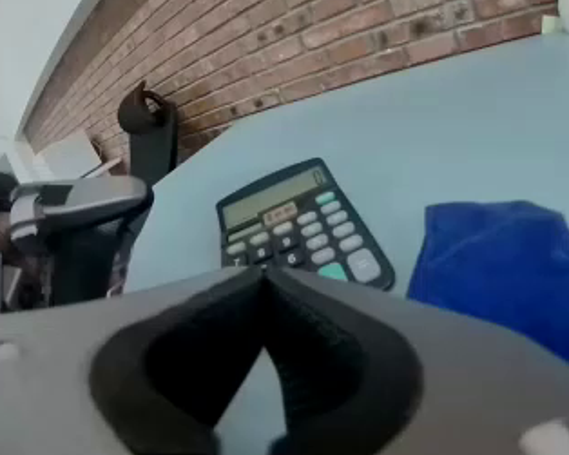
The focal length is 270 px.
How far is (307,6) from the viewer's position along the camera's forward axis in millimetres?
528

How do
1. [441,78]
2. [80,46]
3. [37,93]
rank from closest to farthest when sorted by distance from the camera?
[441,78], [80,46], [37,93]

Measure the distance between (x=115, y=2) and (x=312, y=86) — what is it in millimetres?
909

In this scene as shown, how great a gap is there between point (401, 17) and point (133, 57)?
40.78 inches

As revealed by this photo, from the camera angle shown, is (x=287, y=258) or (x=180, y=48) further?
(x=180, y=48)

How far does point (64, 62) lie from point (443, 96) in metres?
1.920

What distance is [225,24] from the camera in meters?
0.642

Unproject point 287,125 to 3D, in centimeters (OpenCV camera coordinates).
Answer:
(0.8, -22.3, 58.2)

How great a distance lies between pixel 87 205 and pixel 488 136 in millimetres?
381

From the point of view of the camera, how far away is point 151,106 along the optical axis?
36.95 inches

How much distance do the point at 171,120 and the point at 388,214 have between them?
76.1 centimetres

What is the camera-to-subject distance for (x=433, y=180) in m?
0.253

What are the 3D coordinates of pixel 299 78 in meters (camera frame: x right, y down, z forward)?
(0.048, -0.405, 0.681)

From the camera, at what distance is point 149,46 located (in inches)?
32.07

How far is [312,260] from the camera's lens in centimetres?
20.5

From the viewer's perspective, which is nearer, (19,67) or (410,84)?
(410,84)

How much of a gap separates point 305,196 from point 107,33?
128.0 cm

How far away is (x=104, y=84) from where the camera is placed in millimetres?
1098

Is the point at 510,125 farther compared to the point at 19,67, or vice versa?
the point at 19,67

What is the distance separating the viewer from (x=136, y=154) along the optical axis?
3.379ft

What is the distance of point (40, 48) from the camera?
0.959m

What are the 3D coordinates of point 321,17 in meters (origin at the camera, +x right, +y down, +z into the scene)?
(0.102, -0.505, 0.537)

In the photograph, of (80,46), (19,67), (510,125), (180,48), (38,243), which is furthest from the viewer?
(19,67)
